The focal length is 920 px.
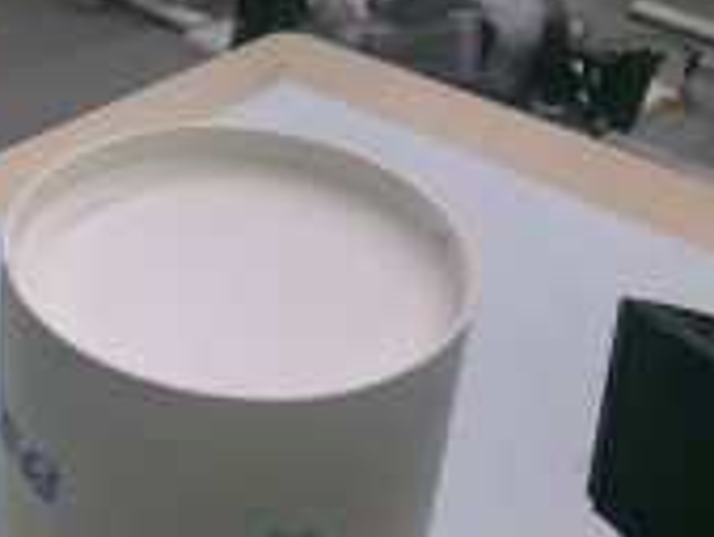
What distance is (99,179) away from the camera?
0.123 m

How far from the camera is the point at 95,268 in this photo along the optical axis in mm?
109

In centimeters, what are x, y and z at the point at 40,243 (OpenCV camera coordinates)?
(-4.0, -0.3, 11.1)

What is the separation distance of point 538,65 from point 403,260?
1960 millimetres

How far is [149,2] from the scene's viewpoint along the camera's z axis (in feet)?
7.513

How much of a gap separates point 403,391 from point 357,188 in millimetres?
40

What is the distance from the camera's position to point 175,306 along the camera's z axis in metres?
0.105

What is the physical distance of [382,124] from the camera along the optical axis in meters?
0.551

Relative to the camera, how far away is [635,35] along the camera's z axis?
8.712 feet

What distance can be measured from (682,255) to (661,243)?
0.012 m

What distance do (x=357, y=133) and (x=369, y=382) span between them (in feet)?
1.465

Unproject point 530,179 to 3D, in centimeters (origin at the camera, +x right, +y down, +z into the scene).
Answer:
(9.2, -4.8, 54.9)

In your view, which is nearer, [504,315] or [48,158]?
[504,315]

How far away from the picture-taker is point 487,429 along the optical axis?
0.358m

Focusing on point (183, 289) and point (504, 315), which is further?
point (504, 315)

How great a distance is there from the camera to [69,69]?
2004 mm

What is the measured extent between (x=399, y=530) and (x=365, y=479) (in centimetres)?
1.4

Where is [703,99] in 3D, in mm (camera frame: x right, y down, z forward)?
(770, -381, 2346)

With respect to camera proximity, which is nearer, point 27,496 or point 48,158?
point 27,496

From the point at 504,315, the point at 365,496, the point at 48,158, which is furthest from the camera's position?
the point at 48,158

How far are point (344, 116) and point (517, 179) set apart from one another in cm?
10.4

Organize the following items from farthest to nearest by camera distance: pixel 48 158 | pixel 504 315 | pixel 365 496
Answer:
pixel 48 158, pixel 504 315, pixel 365 496

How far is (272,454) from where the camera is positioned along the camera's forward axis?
3.75 inches
